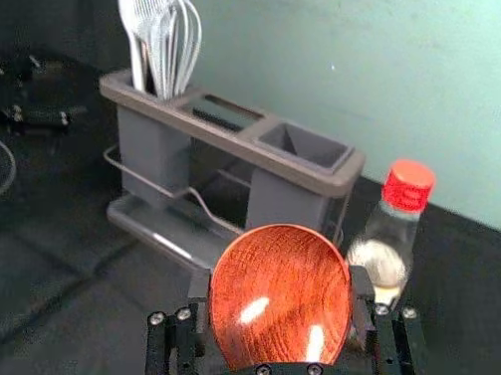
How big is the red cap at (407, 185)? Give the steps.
Actual size ≈ 3.5 cm
Opposite edges: (399, 209), (417, 162)
Apparent size = √((417 - 399)² + (209 - 162)²) = 50 px
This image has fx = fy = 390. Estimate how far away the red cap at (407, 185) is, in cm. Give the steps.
Distance = focal length · actual size / apparent size = 390 · 3.5 / 50 = 27.3 cm
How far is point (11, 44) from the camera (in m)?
0.812
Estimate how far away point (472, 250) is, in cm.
45.4
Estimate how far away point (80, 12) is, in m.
0.878
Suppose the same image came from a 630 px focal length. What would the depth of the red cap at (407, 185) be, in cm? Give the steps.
Distance = focal length · actual size / apparent size = 630 · 3.5 / 50 = 44.1 cm
